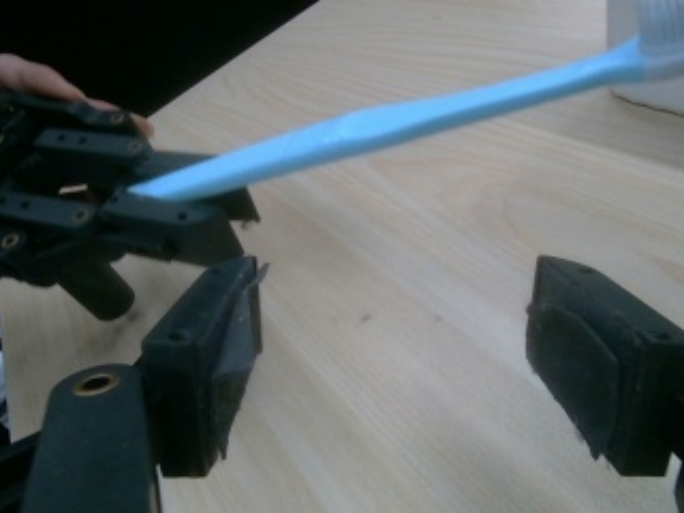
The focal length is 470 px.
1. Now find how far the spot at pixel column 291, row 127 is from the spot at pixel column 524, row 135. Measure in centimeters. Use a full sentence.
The straight-line distance between the spot at pixel column 524, row 135 and the spot at pixel column 291, row 127 is 17.1 cm.
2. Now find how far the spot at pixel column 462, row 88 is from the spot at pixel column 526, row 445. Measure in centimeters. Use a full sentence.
The straight-line distance between the spot at pixel column 526, row 445 and the spot at pixel column 462, row 88 is 22.4 cm.
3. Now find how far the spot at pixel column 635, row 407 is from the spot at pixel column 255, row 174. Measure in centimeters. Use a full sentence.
The straight-line distance between the spot at pixel column 255, row 174 and the spot at pixel column 635, row 407 is 10.6 cm.
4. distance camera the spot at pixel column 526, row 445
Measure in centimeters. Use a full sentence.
The distance from the camera to the spot at pixel column 526, row 445 is 14.8 cm.
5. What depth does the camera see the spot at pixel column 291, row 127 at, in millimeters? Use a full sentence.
In camera coordinates, the spot at pixel column 291, row 127 has a depth of 345 mm.
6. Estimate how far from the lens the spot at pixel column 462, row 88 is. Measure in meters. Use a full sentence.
Measured from the camera, the spot at pixel column 462, row 88 is 0.295 m away.
